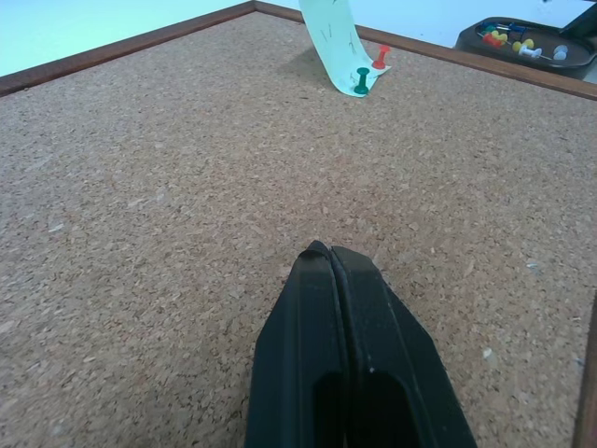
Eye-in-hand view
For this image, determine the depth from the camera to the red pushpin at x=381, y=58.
about 0.223 m
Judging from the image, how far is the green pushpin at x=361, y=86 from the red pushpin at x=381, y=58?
about 0.042 m
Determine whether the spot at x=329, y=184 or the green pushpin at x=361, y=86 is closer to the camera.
the spot at x=329, y=184
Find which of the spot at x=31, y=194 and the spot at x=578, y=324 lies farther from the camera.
the spot at x=31, y=194
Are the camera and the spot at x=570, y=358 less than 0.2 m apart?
yep
